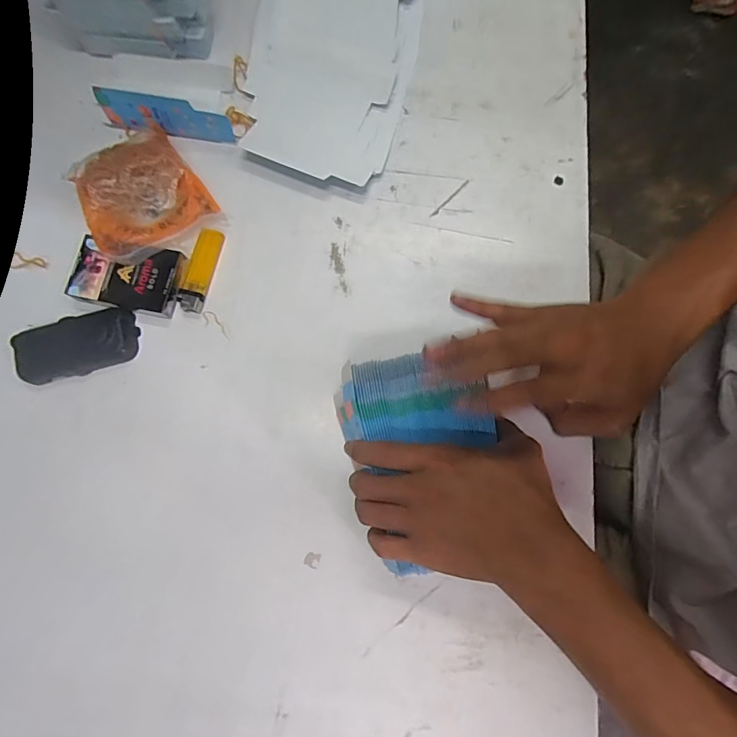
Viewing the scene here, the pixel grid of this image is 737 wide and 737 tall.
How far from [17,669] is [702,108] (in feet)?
5.22

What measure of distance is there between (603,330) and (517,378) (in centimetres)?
6.8

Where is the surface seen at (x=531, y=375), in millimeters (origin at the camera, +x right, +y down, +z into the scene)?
(100, 4, 279)

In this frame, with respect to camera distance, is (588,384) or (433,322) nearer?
(588,384)

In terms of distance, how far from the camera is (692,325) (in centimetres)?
28.8

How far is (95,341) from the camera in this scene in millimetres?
411

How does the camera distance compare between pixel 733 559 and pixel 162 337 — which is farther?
pixel 162 337

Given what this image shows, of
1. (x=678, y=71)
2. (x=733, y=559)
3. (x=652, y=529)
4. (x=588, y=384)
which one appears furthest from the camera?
(x=678, y=71)

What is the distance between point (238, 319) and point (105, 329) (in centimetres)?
11.7

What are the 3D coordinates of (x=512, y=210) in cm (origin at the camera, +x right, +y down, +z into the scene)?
(13.6, -15.0, 43.1)

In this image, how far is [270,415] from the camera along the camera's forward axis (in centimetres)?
41.4

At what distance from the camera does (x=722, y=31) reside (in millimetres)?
1172

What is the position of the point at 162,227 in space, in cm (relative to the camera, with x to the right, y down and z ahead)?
(-19.8, -13.6, 43.8)

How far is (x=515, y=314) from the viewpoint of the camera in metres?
0.31

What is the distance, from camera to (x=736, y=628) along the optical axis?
35.1 cm

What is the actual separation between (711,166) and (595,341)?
116.9cm

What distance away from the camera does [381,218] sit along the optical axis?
43.7 centimetres

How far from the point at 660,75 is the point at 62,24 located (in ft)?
4.37

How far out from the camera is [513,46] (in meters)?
0.47

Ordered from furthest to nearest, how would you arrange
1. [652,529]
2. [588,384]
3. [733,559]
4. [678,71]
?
[678,71]
[652,529]
[733,559]
[588,384]

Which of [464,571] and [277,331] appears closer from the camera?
[464,571]

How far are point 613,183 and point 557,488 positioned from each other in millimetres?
1102

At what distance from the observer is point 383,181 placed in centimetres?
44.2
